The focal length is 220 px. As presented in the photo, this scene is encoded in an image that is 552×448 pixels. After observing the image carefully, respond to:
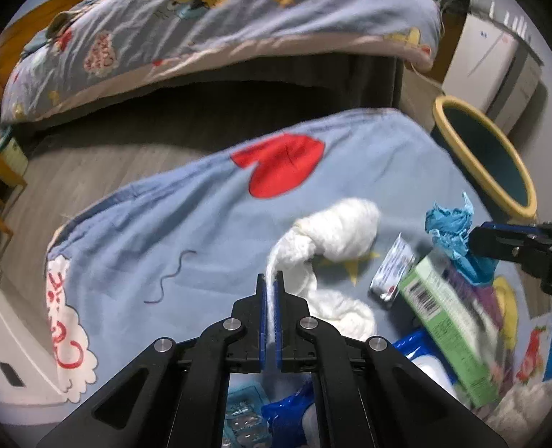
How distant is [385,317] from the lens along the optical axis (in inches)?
5.78

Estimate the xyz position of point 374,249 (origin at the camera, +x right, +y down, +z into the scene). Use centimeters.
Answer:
(8.2, 2.1, 17.3)

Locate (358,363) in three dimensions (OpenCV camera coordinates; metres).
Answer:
(0.028, 0.047, 0.061)

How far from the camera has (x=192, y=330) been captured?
0.141m

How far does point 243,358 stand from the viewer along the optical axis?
0.212 feet

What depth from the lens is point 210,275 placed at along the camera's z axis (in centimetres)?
16.0

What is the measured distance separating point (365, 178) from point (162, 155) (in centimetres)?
53.9

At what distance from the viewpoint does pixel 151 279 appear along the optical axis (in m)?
0.155

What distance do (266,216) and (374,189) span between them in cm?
10.8

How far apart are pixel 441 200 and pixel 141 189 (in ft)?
1.015

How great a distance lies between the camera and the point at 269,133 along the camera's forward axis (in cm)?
56.4

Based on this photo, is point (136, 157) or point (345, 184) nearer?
point (345, 184)

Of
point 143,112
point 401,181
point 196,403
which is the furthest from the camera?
point 143,112

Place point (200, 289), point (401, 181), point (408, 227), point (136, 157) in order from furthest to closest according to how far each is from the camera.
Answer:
point (136, 157) → point (401, 181) → point (408, 227) → point (200, 289)

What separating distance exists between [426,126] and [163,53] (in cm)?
88.2

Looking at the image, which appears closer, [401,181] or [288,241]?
[288,241]

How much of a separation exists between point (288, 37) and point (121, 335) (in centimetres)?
46.7

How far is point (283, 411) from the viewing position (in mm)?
95

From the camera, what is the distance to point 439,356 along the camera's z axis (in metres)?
0.098

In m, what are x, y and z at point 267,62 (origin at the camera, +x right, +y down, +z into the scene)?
(-0.016, -0.354, 0.396)

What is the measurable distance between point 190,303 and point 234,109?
62.7 centimetres

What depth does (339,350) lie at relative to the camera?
0.060 m

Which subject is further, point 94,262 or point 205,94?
point 205,94
